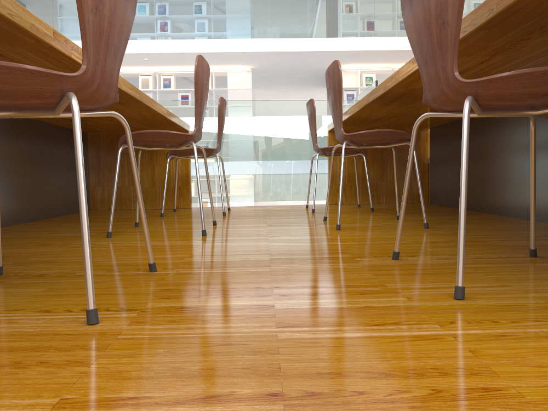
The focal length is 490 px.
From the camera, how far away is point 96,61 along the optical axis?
0.87m

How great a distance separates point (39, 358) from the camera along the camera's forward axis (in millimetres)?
601

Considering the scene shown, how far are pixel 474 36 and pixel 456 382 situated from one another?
96cm

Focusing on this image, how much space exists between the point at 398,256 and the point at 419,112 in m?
1.59

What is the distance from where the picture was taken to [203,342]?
25.6 inches

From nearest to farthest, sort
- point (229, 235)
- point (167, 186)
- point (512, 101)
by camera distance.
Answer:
point (512, 101) < point (229, 235) < point (167, 186)

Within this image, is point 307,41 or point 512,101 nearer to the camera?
point 512,101

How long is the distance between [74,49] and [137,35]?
7501 mm

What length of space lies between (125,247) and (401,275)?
0.91 meters

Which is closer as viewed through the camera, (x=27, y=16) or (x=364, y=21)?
(x=27, y=16)

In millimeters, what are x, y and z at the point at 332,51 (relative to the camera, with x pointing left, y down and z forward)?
(-991, -2620, 8248)

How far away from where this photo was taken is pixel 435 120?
3.05m

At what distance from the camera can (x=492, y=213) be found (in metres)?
2.61

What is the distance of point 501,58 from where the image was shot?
4.73 feet

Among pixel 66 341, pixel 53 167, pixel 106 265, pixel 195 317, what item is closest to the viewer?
pixel 66 341

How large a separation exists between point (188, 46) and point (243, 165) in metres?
5.20

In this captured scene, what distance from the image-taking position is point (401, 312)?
775 millimetres

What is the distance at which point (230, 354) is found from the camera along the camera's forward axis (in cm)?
60

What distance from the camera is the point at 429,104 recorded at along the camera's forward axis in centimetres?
113

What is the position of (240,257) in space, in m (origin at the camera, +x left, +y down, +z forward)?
(0.09, 0.14, 1.34)

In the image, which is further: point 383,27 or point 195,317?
point 383,27

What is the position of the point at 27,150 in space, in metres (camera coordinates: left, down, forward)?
(1.31, -0.29, 2.58)

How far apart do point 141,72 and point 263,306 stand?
362 inches
